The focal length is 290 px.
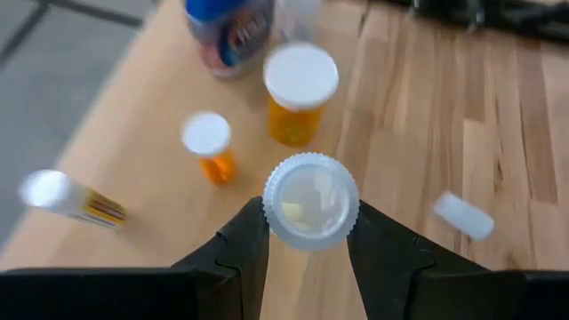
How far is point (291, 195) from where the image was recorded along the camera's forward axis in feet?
0.307

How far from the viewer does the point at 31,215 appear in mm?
198

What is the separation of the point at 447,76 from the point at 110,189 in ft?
1.593

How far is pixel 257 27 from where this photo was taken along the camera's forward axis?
21.9 cm

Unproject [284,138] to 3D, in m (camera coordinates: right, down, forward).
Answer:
(-0.002, -0.019, 0.224)

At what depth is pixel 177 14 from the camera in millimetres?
274

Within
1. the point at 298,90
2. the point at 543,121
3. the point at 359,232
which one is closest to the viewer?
the point at 359,232

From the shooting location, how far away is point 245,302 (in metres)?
0.067

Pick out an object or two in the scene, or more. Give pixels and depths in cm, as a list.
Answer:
- white ribbed cap [311, 200]: 9.3 cm
- vial [72, 200]: 14.3 cm

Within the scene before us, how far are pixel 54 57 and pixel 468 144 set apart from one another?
5.951ft

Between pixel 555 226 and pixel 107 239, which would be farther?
pixel 555 226

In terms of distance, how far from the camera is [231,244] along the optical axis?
6.9cm

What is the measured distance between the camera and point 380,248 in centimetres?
7.5

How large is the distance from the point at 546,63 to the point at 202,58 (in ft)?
1.875

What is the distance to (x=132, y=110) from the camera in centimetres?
23.3

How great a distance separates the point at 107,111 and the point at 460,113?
457 millimetres

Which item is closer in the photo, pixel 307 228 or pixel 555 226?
pixel 307 228

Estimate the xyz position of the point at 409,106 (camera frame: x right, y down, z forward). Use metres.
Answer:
(0.185, -0.085, 0.431)
